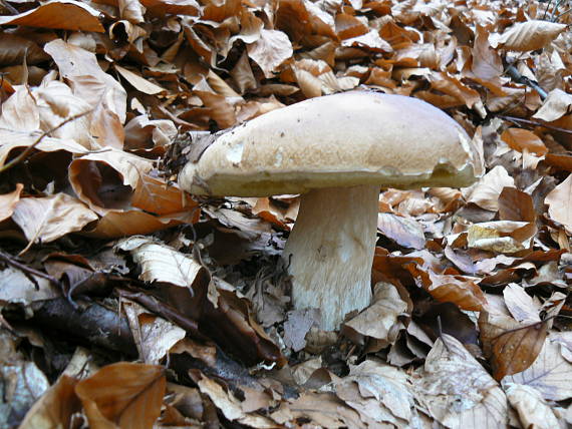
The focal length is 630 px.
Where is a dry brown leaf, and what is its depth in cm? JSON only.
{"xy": [137, 223], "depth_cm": 35.5}
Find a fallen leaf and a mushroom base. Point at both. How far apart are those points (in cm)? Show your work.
Fallen leaf: pixel (161, 262), depth ≈ 32.6 cm
Mushroom base: pixel (333, 251), depth ≈ 37.3 cm
Offset in the image plane ≈ 9.4 cm
Depth offset = 37.3 − 32.6 = 4.7 cm
Distance = √(offset in the image plane² + depth offset²) = √(9.4² + 4.7²) = 10.5 cm
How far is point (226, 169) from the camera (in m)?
0.31
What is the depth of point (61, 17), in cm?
45.7
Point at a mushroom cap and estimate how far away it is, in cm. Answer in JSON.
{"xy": [338, 148], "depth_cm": 29.1}
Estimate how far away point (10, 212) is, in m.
0.30
